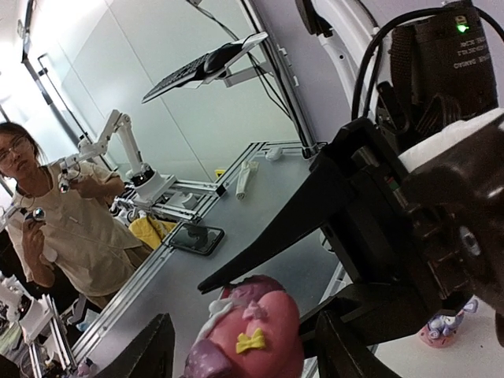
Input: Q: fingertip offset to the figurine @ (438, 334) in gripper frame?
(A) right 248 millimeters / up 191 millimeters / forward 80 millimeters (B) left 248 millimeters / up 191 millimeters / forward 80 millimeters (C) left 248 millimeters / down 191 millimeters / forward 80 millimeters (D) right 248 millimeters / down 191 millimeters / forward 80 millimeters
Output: (D)
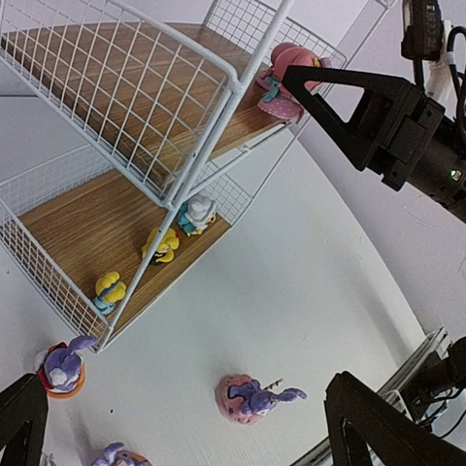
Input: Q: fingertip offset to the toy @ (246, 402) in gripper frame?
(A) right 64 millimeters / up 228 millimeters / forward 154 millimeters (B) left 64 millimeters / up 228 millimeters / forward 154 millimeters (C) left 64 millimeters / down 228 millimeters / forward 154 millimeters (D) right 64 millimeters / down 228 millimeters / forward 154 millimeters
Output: (D)
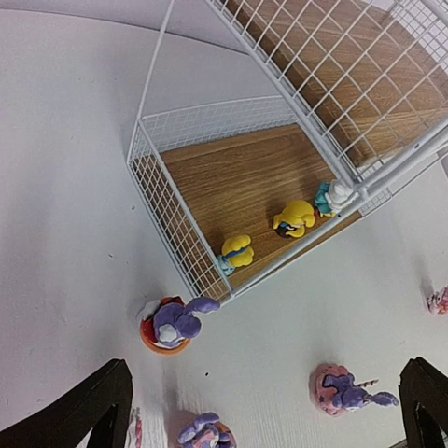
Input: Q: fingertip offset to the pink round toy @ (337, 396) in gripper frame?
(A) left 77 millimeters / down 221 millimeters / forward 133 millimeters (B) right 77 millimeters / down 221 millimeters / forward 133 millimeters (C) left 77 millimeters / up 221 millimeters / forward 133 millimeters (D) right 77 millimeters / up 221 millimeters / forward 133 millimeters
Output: (B)
